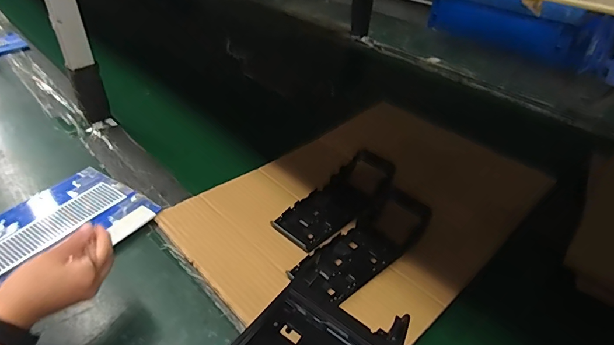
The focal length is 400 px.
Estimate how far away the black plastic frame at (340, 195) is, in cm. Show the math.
Endpoints: (289, 239), (387, 160)
True size ≈ 19.8 cm
Apparent size = √((387 - 289)² + (239 - 160)²) = 126 px
Distance from the camera = focal length · true size / apparent size = 400 · 19.8 / 126 = 62.9 cm
